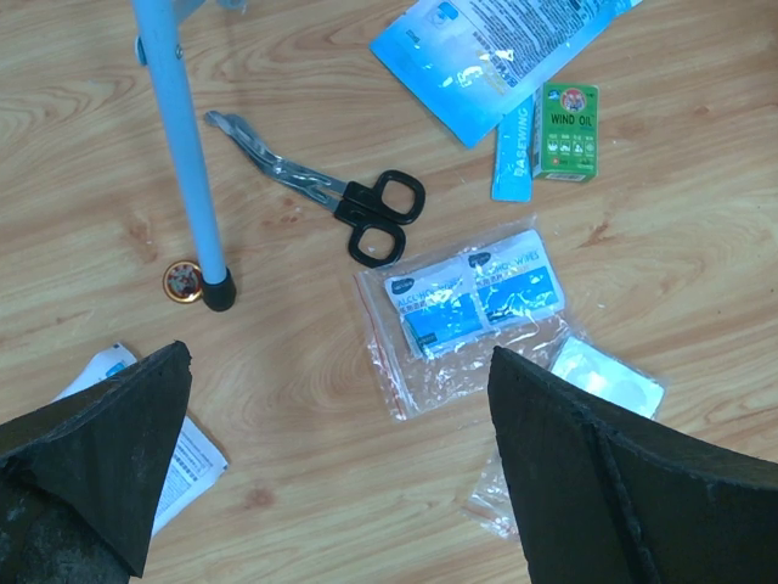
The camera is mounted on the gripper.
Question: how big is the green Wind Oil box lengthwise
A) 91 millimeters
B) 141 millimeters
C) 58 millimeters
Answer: C

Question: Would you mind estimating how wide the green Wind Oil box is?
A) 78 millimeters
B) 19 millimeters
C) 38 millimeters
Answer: C

